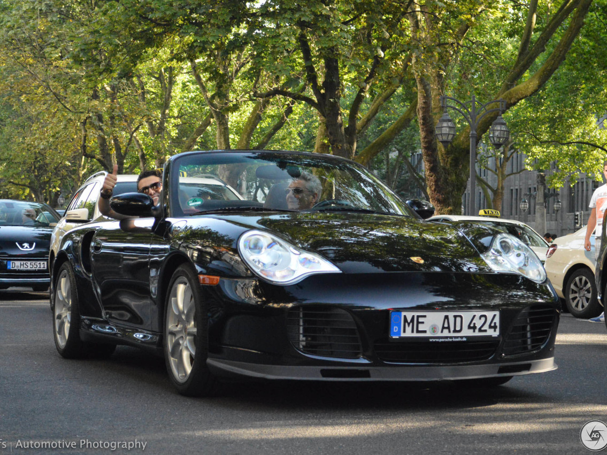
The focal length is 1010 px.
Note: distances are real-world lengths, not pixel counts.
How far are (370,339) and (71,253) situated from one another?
3348mm

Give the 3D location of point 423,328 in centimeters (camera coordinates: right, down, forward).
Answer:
(58, 49, 488)

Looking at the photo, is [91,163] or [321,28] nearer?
[321,28]

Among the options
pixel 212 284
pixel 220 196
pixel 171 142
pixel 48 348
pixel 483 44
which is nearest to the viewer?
pixel 212 284

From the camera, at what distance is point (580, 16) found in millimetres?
24477

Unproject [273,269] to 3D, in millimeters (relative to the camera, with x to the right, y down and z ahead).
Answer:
(-147, 207, 4936)

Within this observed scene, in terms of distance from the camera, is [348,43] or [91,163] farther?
[91,163]

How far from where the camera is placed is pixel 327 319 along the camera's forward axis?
4.84 metres

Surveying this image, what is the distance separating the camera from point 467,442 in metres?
4.28

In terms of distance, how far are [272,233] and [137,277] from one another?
4.25 ft

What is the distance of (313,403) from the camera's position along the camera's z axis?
527 cm

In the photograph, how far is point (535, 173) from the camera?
7372cm

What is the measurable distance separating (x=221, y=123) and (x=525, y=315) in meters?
27.4

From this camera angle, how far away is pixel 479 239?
18.3 feet

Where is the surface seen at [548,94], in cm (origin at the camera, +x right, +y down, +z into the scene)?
(1010, -546, 4131)

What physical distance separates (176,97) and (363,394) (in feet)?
137

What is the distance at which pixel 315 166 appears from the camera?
21.3 ft

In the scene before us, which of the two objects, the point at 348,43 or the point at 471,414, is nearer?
the point at 471,414

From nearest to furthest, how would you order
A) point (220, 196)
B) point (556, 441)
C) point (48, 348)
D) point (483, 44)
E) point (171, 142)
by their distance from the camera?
point (556, 441), point (220, 196), point (48, 348), point (483, 44), point (171, 142)

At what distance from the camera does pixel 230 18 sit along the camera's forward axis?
743 inches

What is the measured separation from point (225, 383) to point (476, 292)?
58.6 inches

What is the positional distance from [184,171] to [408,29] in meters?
19.1

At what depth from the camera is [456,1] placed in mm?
20196
